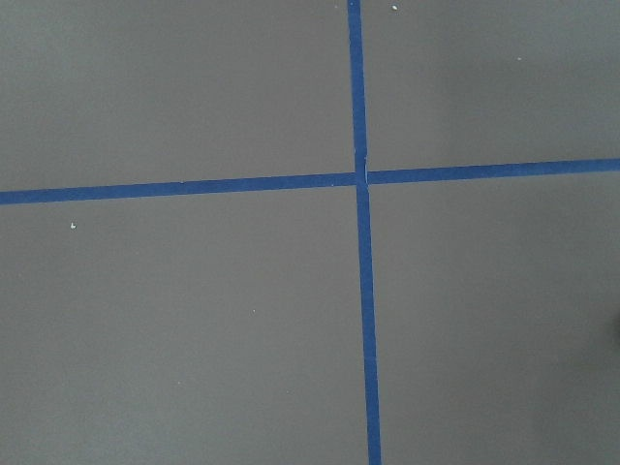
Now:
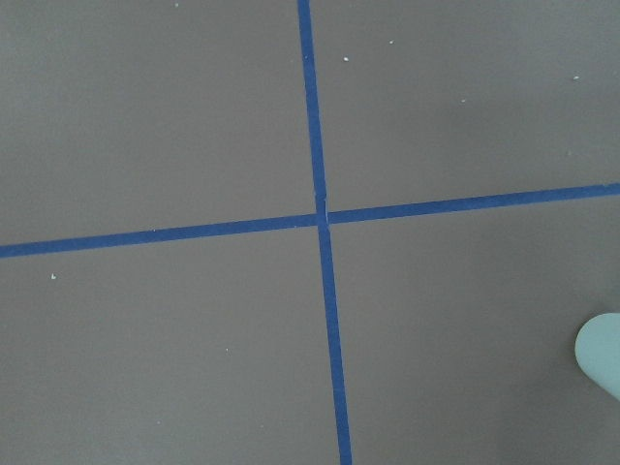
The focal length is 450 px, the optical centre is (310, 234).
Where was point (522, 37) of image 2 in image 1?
out of view
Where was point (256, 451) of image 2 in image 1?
[280, 419]
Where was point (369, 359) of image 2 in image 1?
[403, 329]
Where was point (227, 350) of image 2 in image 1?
[254, 311]
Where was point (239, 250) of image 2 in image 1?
[272, 207]
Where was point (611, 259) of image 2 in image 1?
out of view
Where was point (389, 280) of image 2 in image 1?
[429, 246]
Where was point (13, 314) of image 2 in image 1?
[28, 263]
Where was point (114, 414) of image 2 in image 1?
[133, 373]
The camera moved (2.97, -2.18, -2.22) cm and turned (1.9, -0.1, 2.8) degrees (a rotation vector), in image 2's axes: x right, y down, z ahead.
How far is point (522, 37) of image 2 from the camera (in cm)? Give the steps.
Match in image 1: out of view, so can't triangulate
Depth by eye ≈ 39.1 cm
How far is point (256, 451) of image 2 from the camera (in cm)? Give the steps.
Match in image 1: (280, 419)
Lens distortion: small
With the camera's turn undone = (280, 419) rotated by (-1.9, 0.1, -2.8) degrees = (290, 438)
Shift in x = 290 - 256 = 34 px
Pixels from centre = 290 - 310 = -20 px
Depth = (focal length · move right - pixels from centre · move ahead) / shift = (450 · 2.97 - (-20) · (-2.22)) / 34 = (1336.5 - 44.4) / 34 = 1292.1 / 34 = 38.0 cm
